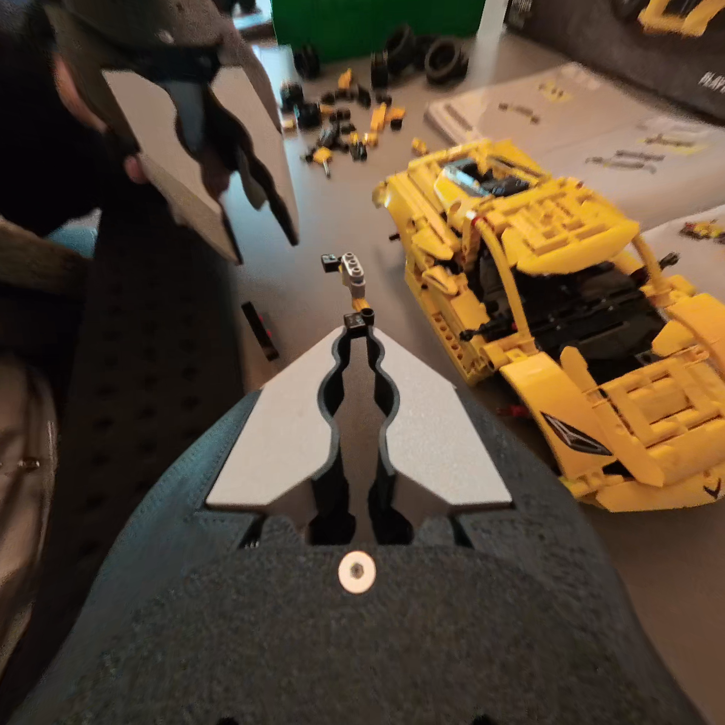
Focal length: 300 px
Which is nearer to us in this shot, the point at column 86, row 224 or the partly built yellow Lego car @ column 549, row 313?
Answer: The partly built yellow Lego car @ column 549, row 313
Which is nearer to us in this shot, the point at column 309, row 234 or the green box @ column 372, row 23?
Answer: The point at column 309, row 234
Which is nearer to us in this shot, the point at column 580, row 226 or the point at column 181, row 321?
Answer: The point at column 580, row 226
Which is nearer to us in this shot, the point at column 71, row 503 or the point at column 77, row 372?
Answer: The point at column 71, row 503
